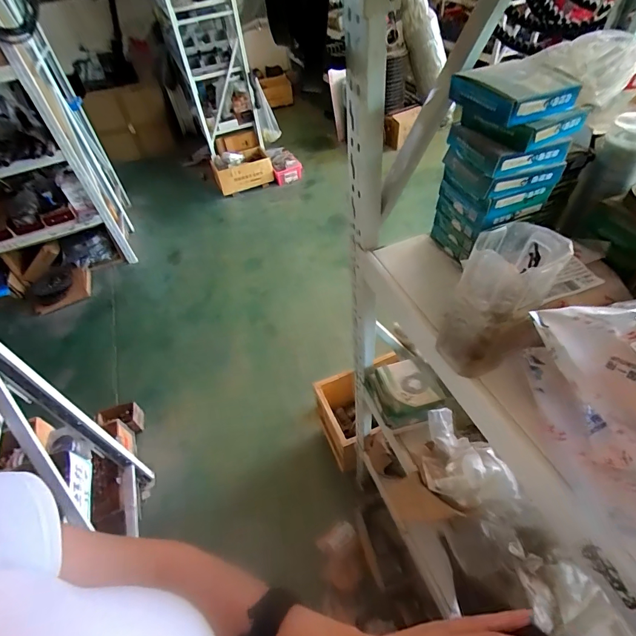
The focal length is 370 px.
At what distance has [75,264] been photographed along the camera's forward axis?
2.01 meters

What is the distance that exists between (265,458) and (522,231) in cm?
140.2

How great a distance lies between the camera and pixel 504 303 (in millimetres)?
306

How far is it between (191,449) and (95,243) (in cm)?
125.0

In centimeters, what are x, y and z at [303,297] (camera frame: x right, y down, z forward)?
(-7.8, -11.1, 204.6)

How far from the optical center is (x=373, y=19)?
0.33 meters

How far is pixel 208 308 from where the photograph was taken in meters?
2.03

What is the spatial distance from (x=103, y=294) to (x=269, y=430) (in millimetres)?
1233

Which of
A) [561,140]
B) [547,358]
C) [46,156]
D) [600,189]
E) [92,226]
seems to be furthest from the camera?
[92,226]

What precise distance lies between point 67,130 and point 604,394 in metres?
2.24

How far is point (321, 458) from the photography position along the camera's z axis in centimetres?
145.9

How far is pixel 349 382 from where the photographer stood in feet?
4.34

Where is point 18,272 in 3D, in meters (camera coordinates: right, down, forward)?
(-1.547, -0.233, 1.926)

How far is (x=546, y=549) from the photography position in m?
0.49

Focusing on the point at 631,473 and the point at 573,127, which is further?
the point at 573,127

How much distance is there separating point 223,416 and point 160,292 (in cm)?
82.3

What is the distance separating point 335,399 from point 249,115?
84.58 inches

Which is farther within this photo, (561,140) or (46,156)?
(46,156)

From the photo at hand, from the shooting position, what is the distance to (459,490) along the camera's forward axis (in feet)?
1.82

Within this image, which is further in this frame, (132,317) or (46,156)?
(132,317)

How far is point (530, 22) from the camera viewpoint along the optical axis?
0.53 meters

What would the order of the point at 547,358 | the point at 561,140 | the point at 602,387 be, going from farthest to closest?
the point at 561,140, the point at 547,358, the point at 602,387

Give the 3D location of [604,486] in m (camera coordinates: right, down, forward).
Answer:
(0.215, 0.126, 0.279)
